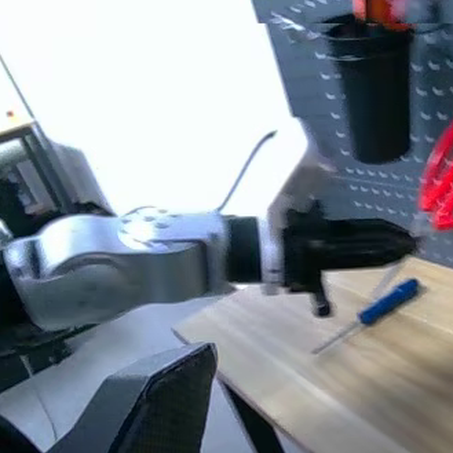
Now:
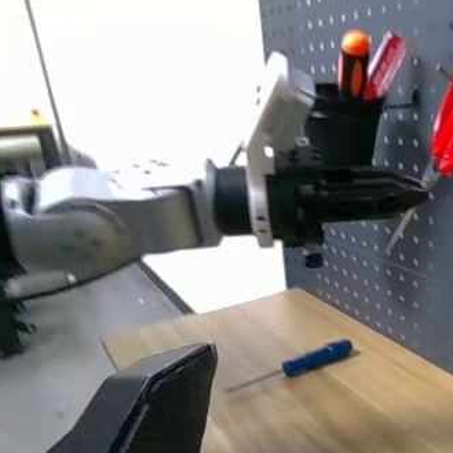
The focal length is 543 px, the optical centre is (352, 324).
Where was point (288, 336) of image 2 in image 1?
[354, 288]
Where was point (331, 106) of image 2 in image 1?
[360, 48]
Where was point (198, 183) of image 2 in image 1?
moved
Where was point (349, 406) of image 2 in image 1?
[435, 342]
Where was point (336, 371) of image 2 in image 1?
[411, 310]
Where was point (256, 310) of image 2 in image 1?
hidden
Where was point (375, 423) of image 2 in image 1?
out of view
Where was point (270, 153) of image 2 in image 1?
moved
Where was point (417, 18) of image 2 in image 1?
out of view
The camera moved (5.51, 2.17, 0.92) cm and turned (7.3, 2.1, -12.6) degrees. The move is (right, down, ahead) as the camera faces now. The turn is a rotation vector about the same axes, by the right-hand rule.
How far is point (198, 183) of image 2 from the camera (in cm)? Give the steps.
In image 1: it moved, so can't triangulate
Estimated depth ≈ 36.7 cm
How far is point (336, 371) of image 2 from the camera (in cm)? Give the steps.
In image 1: (411, 310)
Lens distortion: small
Corrected for the turn = (411, 310) rotated by (-7.3, -2.1, 12.6) degrees = (385, 390)
Parallax in x = 385 − 336 = 49 px
Pixels from centre = 385 − 352 = 33 px
Depth = (focal length × move right − pixels from centre × move ahead) / parallax = (543 × 5.51 − 33 × 0.92) / 49 = (2991.93 − 30.36) / 49 = 2961.57 / 49 = 60.4 cm
